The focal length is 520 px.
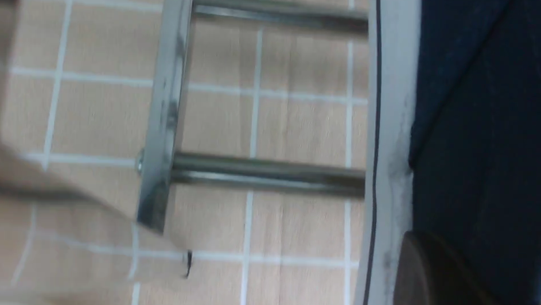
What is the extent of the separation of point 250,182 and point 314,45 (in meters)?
0.119

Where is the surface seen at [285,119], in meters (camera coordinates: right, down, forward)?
(0.008, -0.017, 0.264)

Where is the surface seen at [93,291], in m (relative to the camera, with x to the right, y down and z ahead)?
(-0.080, 0.063, 0.232)

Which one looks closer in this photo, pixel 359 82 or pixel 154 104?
pixel 154 104

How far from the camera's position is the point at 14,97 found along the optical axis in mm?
249

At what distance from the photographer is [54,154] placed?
0.804ft

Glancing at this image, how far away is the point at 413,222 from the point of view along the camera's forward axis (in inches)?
4.59

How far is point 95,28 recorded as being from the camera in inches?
10.34

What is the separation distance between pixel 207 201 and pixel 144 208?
8.2 cm

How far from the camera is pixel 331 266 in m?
0.250

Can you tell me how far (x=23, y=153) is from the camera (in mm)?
240

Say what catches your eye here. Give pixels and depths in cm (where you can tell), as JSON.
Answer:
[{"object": "rack bar", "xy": [272, 174], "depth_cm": 18.3}, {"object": "navy shoe", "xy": [495, 99]}]

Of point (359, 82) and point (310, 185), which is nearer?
point (310, 185)

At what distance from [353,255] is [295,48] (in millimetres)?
110

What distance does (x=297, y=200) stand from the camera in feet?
0.837

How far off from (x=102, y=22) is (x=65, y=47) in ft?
0.075

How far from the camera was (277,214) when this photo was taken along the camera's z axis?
0.827 ft
